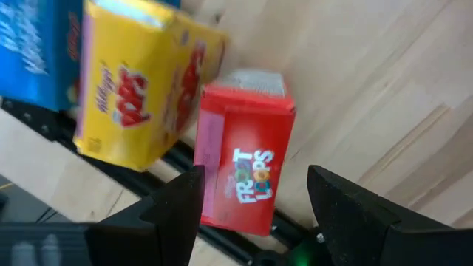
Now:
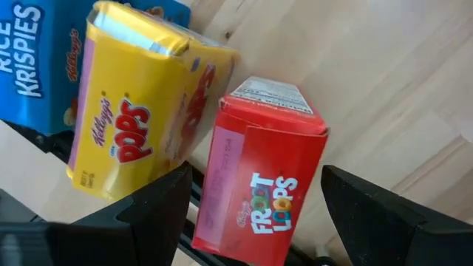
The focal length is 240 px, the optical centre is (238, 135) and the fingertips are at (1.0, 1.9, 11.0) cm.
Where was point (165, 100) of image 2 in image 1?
[160, 69]
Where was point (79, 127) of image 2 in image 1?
[83, 97]
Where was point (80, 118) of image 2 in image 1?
[83, 88]
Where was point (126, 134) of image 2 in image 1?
[126, 101]
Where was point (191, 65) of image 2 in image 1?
[181, 37]
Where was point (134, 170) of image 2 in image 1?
[135, 135]
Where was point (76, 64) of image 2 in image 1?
[76, 45]
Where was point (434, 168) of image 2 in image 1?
[419, 137]
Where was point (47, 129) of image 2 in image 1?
[54, 106]
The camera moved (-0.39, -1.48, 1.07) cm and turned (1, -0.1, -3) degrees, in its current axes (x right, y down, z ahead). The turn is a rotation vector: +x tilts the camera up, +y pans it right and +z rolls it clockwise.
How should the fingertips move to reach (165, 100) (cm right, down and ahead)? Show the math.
In image 1: (160, 69)
Lens distortion: small
Without the rotation = (160, 69) rotated by (-1, 0.1, 3) degrees = (164, 70)
Disparity in y = 70 - 100 = -30 px
Pixels from centre = 70 - 135 = -65 px
Depth = (focal length × move down - pixels from centre × move ahead) / disparity = (240 × (-1.48) - (-65) × 1.07) / (-30) = (-355.2 - (-69.55)) / (-30) = -285.65 / (-30) = 9.5 cm
Right of the camera = (x - centre x) × depth / focal length = (165 - 238) × 9.5 / 240 = -2.9 cm
Down from the camera = (y - centre y) × depth / focal length = (100 - 135) × 9.5 / 240 = -1.4 cm
Offset = (right, down, depth) - fingertips = (-2.9, -1.4, 9.5) - (1.0, 1.9, 11.0) = (-3.9, -3.3, -1.5) cm
Between the fingers? no
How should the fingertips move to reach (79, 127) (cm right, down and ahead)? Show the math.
In image 1: (83, 97)
Lens distortion: small
Without the rotation = (83, 97) rotated by (-1, 0.1, 3) degrees = (86, 93)
Disparity in y = 93 - 127 = -34 px
Pixels from centre = 93 - 135 = -42 px
Depth = (focal length × move down - pixels from centre × move ahead) / disparity = (240 × (-1.48) - (-42) × 1.07) / (-34) = (-355.2 - (-44.94)) / (-34) = -310.26 / (-34) = 9.1 cm
Right of the camera = (x - centre x) × depth / focal length = (79 - 238) × 9.1 / 240 = -6.0 cm
Down from the camera = (y - centre y) × depth / focal length = (127 - 135) × 9.1 / 240 = -0.3 cm
Offset = (right, down, depth) - fingertips = (-6.0, -0.3, 9.1) - (1.0, 1.9, 11.0) = (-7.0, -2.2, -1.9) cm
Between the fingers? no
